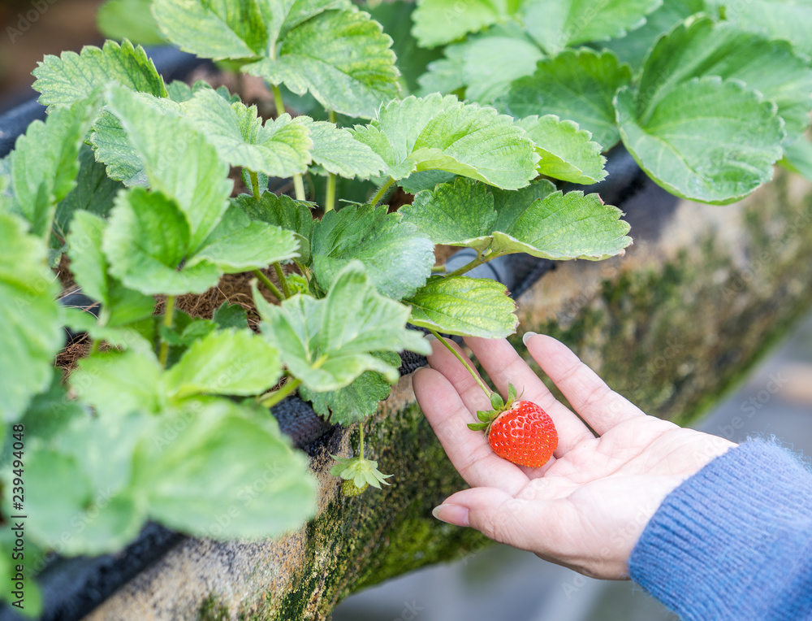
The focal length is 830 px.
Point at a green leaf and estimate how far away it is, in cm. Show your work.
Location: (450, 141)
Endpoints: (357, 125), (537, 158)
Size in pixels = sqrt((537 - 357)^2 + (158 - 125)^2) = 183 px
Physical size ≈ 7.4 cm
Distance = focal length * physical size / size in pixels = 830 * 7.4 / 183 = 33.6 cm
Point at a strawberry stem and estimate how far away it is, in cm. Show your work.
Location: (464, 363)
Endpoints: (429, 327), (491, 394)
Size in pixels = sqrt((491 - 429)^2 + (394 - 327)^2) = 91 px
Physical size ≈ 3.8 cm
Distance = focal length * physical size / size in pixels = 830 * 3.8 / 91 = 34.7 cm
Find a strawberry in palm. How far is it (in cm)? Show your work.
Location: (512, 424)
Endpoints: (429, 330), (546, 462)
Size in pixels = sqrt((546 - 429)^2 + (462 - 330)^2) = 176 px
Physical size ≈ 7.3 cm
Distance = focal length * physical size / size in pixels = 830 * 7.3 / 176 = 34.4 cm
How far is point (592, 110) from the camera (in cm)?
43.0
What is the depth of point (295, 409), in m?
0.310
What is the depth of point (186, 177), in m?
0.278
